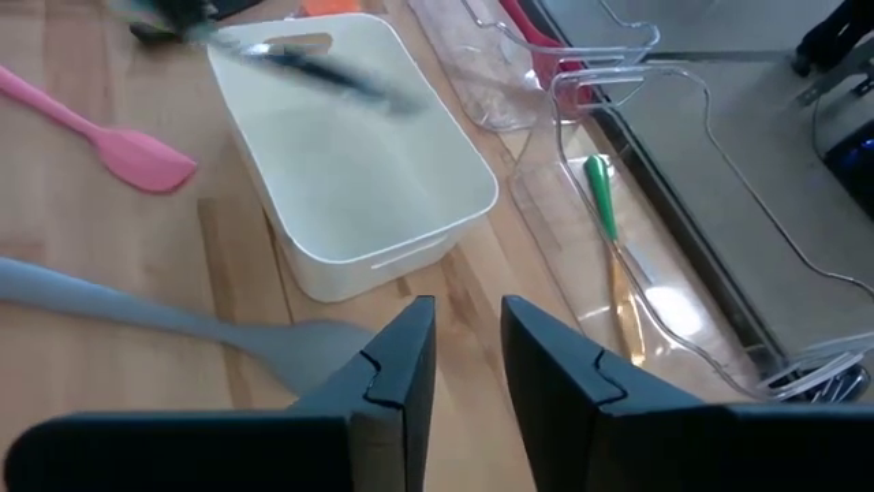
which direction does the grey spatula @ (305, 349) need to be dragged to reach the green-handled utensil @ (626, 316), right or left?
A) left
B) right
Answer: B
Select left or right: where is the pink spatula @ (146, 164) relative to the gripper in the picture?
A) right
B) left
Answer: B
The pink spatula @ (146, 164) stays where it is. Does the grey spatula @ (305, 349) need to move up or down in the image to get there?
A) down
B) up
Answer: B
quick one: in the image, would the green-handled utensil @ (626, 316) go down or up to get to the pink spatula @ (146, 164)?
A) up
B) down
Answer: A
